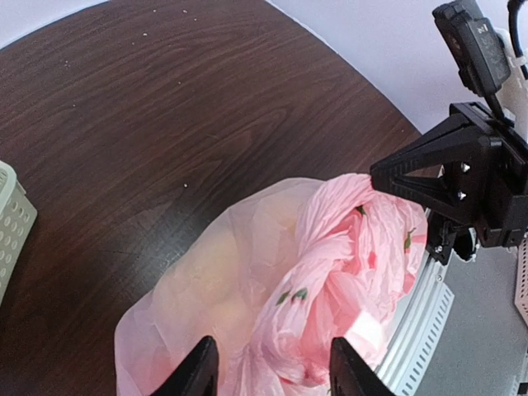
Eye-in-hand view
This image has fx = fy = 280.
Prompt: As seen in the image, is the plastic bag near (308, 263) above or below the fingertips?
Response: above

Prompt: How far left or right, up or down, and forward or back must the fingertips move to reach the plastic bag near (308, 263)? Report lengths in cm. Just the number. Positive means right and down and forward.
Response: [1.8, -0.3, 5.1]

